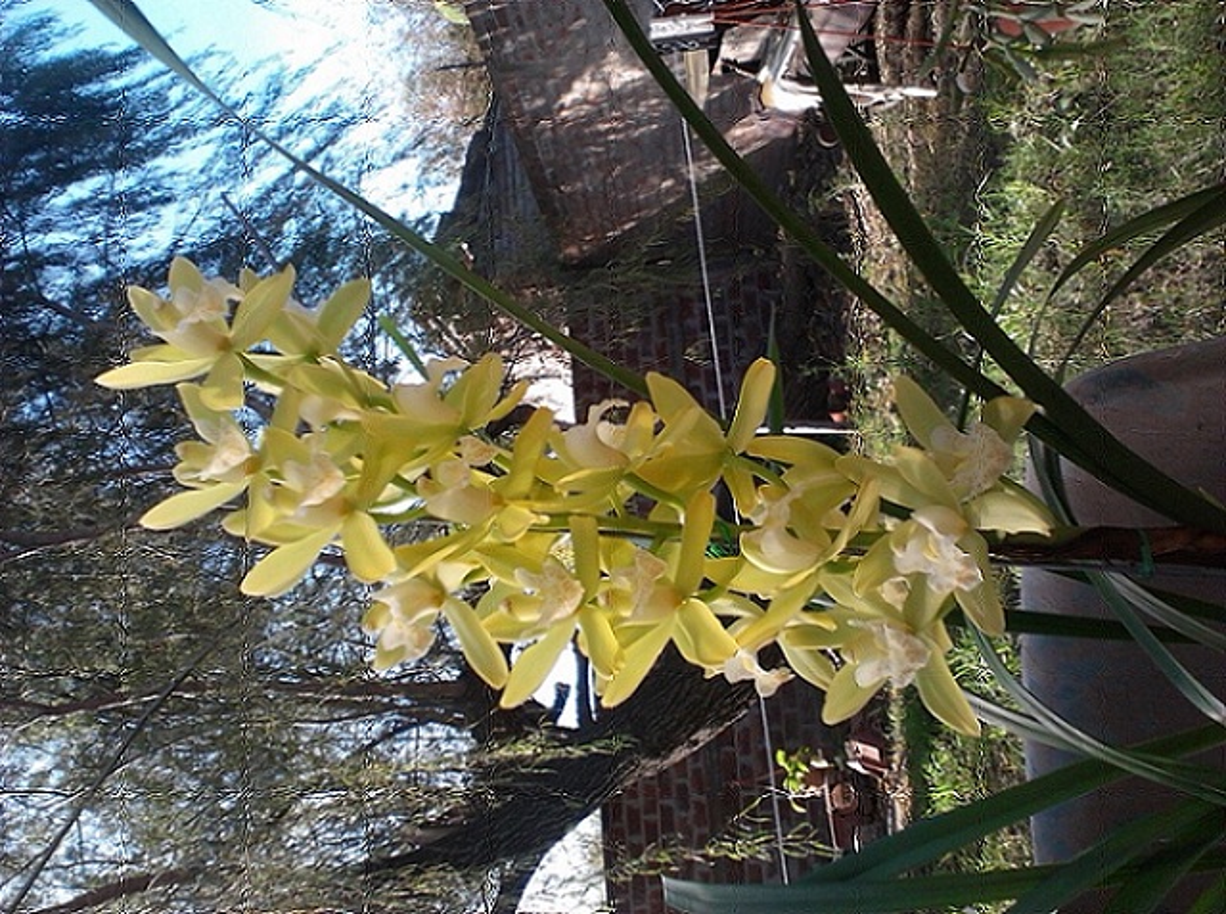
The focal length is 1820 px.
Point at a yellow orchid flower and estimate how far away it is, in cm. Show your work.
Location: (202, 332)
Edges: (104, 386), (292, 282)
Apparent size = sqrt((292 - 104)**2 + (386 - 282)**2) = 215 px
Actual size ~ 8.8 cm
Distance = focal length * actual size / apparent size = 1820 * 8.8 / 215 = 74.5 cm
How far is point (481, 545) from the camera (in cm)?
69.7
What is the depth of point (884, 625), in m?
0.67
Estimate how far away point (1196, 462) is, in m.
0.82
